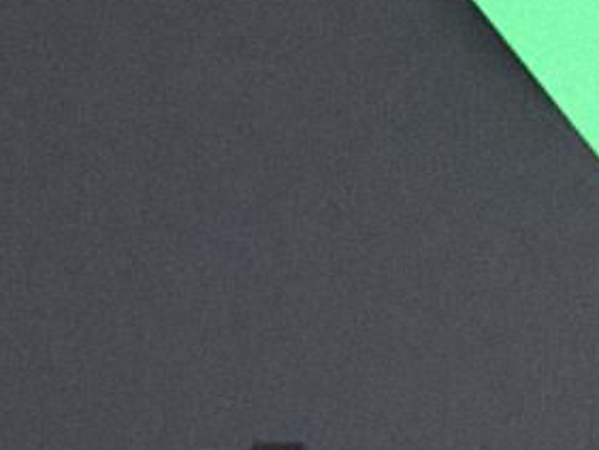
> Q: distance between the surface at (523, 399) and the block at pixel (576, 33)? (in cm) Number only.
12.7
> Assess if the surface at (141, 105) is at a larger distance from the camera than the block at pixel (576, 33). Answer yes or no.
yes
> How far away does the surface at (406, 129) sit from the point where this was shot? (in cm) Number only.
28.6
